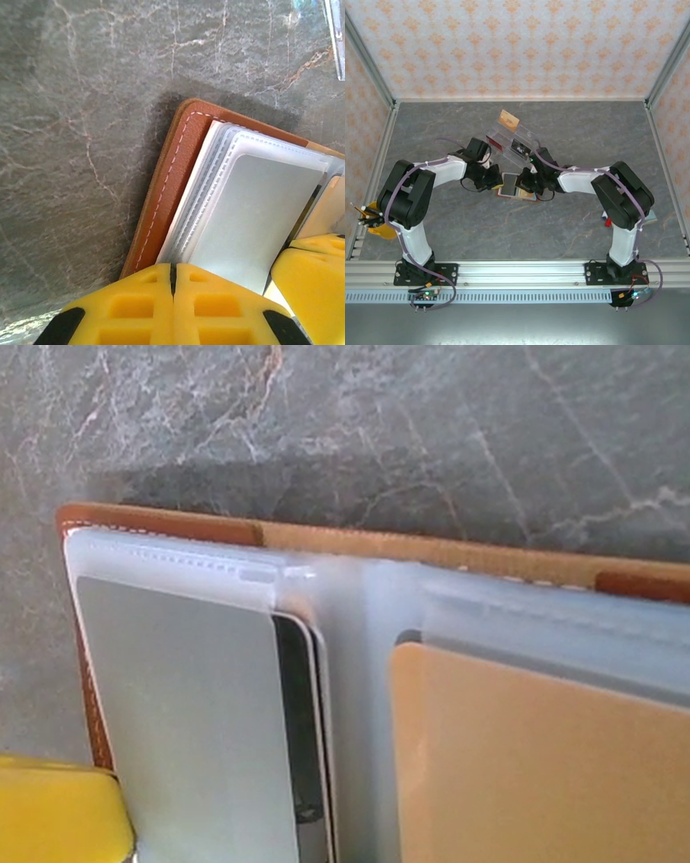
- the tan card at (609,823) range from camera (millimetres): 61
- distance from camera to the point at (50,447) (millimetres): 139
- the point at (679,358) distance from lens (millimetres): 64
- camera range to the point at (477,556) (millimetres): 75
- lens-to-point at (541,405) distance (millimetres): 73
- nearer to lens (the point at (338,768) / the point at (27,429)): point at (338,768)
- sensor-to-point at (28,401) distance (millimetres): 141
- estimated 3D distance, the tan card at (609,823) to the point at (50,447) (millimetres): 123
